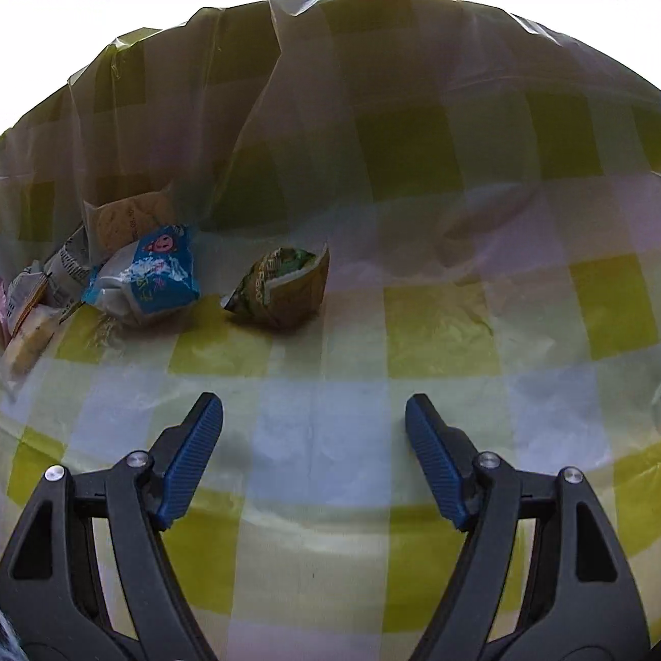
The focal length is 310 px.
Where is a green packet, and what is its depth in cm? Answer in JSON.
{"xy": [283, 288], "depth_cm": 14.1}
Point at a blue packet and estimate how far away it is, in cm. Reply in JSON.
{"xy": [152, 277], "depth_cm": 15.3}
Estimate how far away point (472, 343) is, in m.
0.137
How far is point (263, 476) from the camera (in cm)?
11.2
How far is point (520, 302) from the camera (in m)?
0.139
